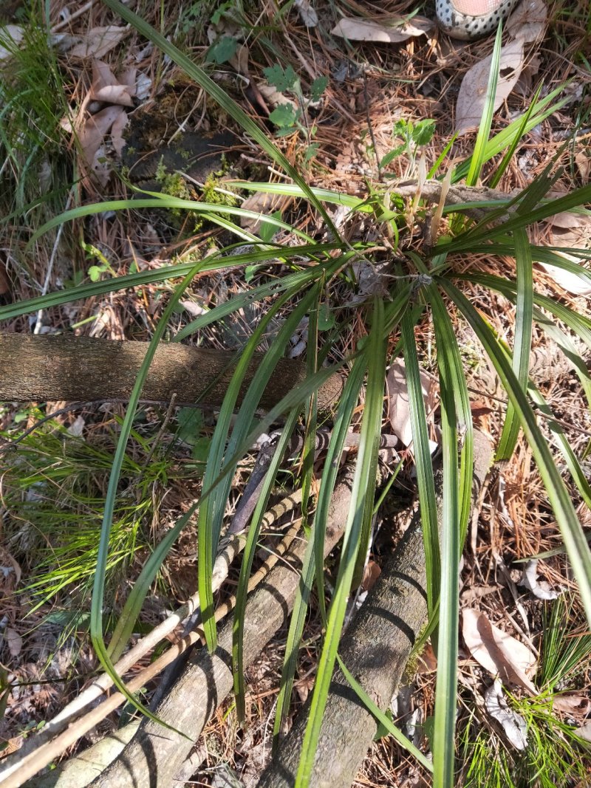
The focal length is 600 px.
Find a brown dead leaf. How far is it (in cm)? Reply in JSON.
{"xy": [381, 29], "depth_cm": 71.8}
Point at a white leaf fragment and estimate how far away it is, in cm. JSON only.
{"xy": [506, 715], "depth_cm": 62.3}
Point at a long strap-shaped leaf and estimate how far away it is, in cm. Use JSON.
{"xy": [113, 496], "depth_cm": 49.1}
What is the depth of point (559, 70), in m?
0.692
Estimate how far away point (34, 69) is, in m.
0.778
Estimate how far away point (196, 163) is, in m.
0.753
